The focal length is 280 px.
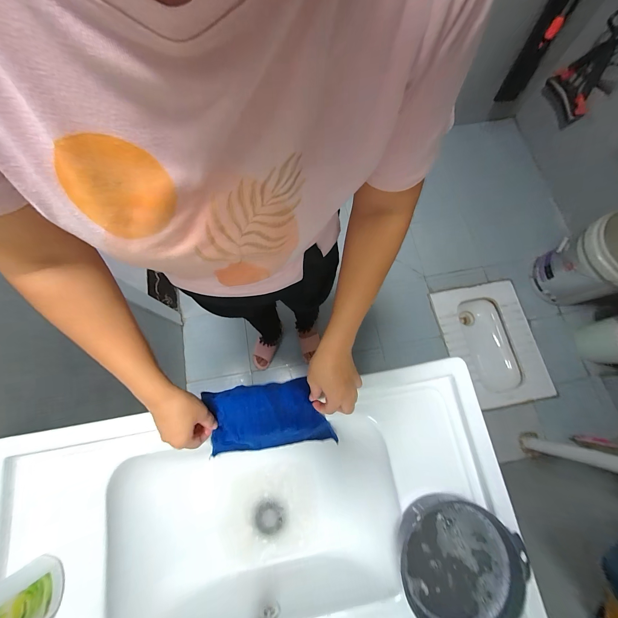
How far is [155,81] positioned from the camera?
0.14 m

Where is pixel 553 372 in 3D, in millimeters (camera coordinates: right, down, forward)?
(1184, 307, 1335)

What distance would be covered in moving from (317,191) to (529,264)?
5.629 ft

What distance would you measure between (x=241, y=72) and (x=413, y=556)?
0.57 m

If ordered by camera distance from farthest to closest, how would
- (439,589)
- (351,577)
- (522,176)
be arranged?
(522,176) > (351,577) > (439,589)

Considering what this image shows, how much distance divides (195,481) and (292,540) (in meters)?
0.22

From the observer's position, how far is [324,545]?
1.679 feet

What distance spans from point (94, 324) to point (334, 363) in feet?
0.94

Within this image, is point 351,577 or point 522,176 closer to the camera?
point 351,577

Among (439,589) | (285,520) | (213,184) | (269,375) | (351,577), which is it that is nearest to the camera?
(213,184)

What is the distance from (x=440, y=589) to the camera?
1.270ft

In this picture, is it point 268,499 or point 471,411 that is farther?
point 268,499

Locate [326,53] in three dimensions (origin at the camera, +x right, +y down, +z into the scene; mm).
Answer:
(9, -137, 148)

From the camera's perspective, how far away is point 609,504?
2.946 feet

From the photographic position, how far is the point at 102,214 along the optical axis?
0.582 ft

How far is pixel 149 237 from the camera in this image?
19.4cm

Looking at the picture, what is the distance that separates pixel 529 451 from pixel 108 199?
5.354ft

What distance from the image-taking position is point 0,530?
413 mm

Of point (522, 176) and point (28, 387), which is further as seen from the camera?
point (522, 176)

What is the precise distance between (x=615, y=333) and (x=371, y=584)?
142.3cm

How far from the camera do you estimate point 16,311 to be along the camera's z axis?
0.51 metres

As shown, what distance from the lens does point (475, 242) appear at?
1.45m

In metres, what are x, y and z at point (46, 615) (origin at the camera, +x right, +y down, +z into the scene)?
(-0.364, 0.426, 0.383)
